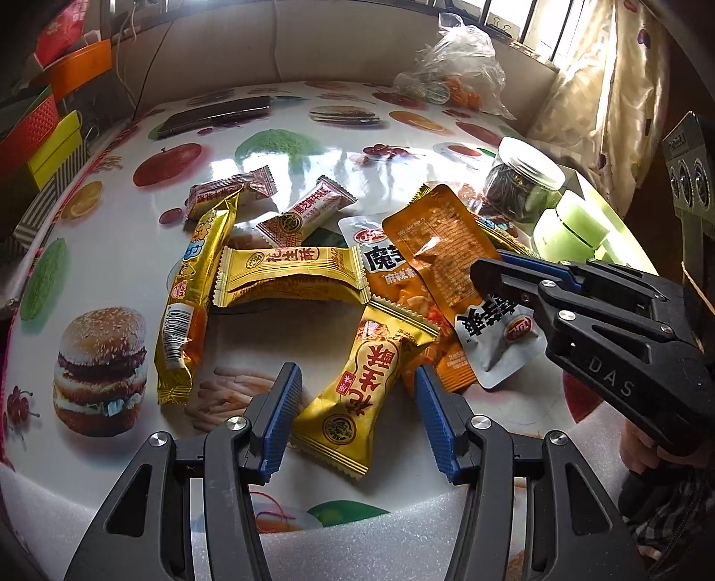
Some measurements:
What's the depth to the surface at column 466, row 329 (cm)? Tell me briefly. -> The surface at column 466, row 329 is at a depth of 14.1cm.
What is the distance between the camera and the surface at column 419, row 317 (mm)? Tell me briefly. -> Along the camera's viewing axis, the surface at column 419, row 317 is 134mm out.
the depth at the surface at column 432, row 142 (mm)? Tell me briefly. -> The surface at column 432, row 142 appears at a camera distance of 285mm.
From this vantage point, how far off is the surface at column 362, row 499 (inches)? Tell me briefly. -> The surface at column 362, row 499 has a depth from the camera of 3.9in.
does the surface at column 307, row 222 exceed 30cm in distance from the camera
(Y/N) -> N
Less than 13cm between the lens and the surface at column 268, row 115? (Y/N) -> N
